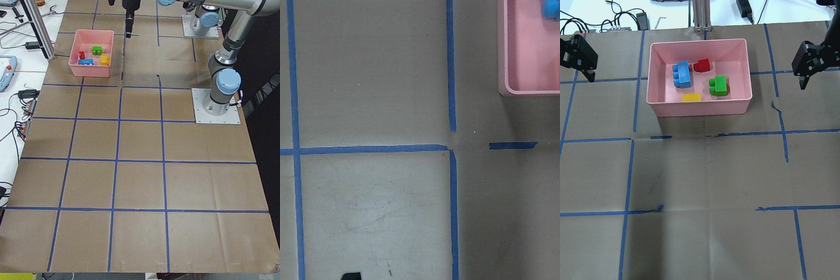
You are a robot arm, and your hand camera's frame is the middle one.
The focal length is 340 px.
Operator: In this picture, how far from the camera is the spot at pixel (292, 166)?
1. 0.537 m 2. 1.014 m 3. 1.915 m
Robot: 1. 0.537 m
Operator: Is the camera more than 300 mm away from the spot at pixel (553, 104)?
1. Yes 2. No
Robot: 1. Yes
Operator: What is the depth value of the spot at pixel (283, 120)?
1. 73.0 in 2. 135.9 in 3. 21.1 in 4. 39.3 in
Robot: 3. 21.1 in
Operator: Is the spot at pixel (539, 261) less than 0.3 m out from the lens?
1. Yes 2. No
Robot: 2. No
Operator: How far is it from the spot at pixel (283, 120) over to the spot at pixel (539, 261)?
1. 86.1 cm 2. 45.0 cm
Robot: 2. 45.0 cm
